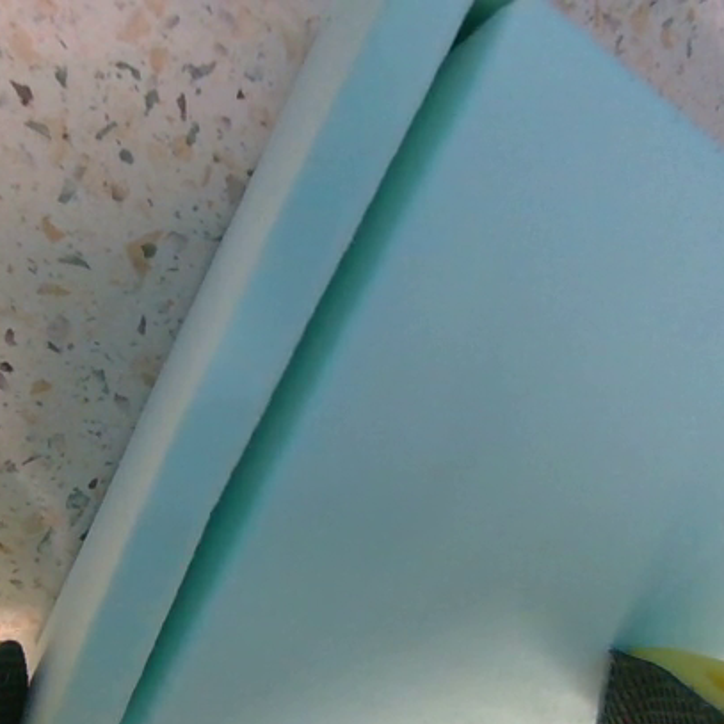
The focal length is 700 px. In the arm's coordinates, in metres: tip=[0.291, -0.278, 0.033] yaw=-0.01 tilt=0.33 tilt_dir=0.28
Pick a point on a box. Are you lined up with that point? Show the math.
Box: pixel (504, 445)
Going straight down, the gripper lands at: (317, 680)
Offset right in the image ≈ 0.019 m
Offset up in the image ≈ 0.036 m
Image right, in the arm's axes = (cos(yaw), sin(yaw)) = (cos(-0.01), sin(-0.01)) = (1.000, -0.010)
Image up, in the arm's axes = (-sin(yaw), cos(yaw)) = (0.010, 1.000)
Move = offset right × image right + offset up × image up = 0.019 × (1.000, -0.010) + 0.036 × (0.010, 1.000) = (0.019, 0.036) m
Target = tip + move = (0.291, -0.278) + (0.019, 0.036) = (0.310, -0.242) m
Distance to move = √(0.019² + 0.036²) = 0.041 m
Lined up (within 0.02 m)? 0.041 ≥ 0.02, so no
